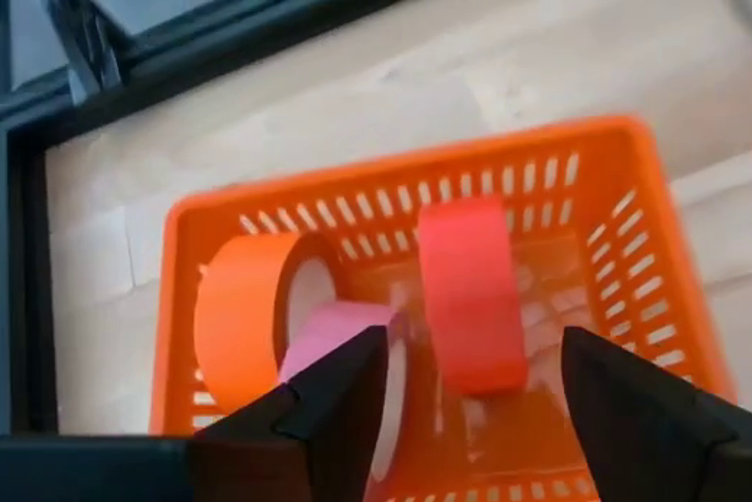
Question: By how much should the gripper move forward to bring its tips level with the orange basket seen at x=599, y=246, in cm? Round it. Answer in a sentence.
Answer: The forward distance from the fingertips along the tool axis to the orange basket seen at x=599, y=246 is 7 cm.

Question: Does the ray from the fingers go within 3 cm of the orange basket seen at x=599, y=246?
Answer: No.

